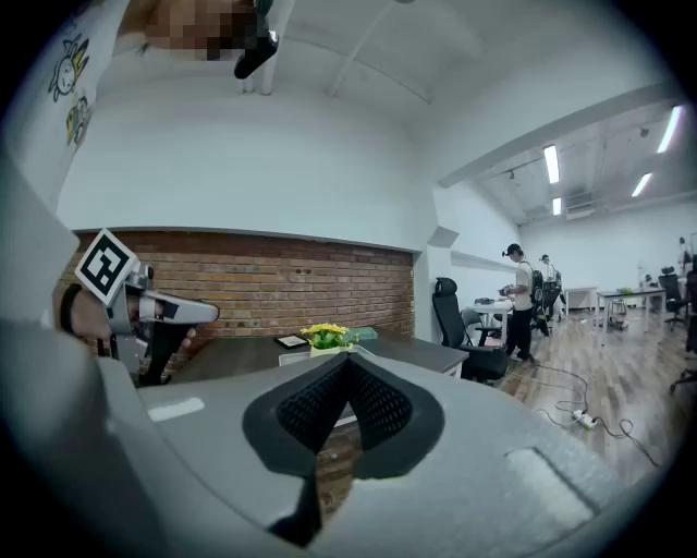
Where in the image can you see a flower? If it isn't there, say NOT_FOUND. (325, 337)
